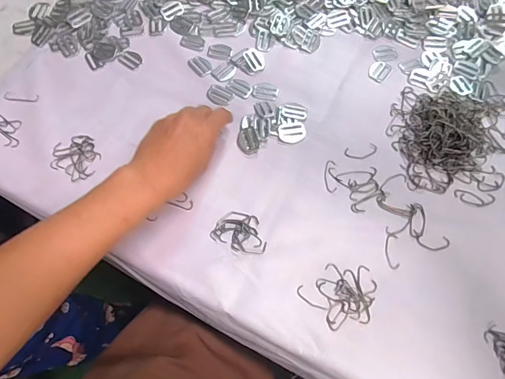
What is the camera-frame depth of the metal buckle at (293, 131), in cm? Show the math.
Edges: (277, 132), (306, 132)
Real size across the view ≈ 3.5 cm
Apparent size = 306 − 277 = 29 px
Focal length ≈ 370 px
Depth = focal length × real size / apparent size = 370 × 3.5 / 29 = 44.7 cm
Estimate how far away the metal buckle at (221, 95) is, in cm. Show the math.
Edges: (208, 89), (229, 103)
Real size across the view ≈ 3.2 cm
Apparent size = √((229 − 208)² + (103 − 89)²) = 25 px
Depth = focal length × real size / apparent size = 370 × 3.2 / 25 = 47.4 cm
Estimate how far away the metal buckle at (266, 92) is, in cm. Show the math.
Edges: (252, 89), (278, 93)
Real size across the view ≈ 3.4 cm
Apparent size = √((278 − 252)² + (93 − 89)²) = 26 px
Depth = focal length × real size / apparent size = 370 × 3.4 / 26 = 48.4 cm
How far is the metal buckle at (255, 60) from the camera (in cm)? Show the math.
Edges: (248, 48), (261, 71)
Real size across the view ≈ 3.4 cm
Apparent size = √((261 − 248)² + (71 − 48)²) = 26 px
Depth = focal length × real size / apparent size = 370 × 3.4 / 26 = 48.4 cm
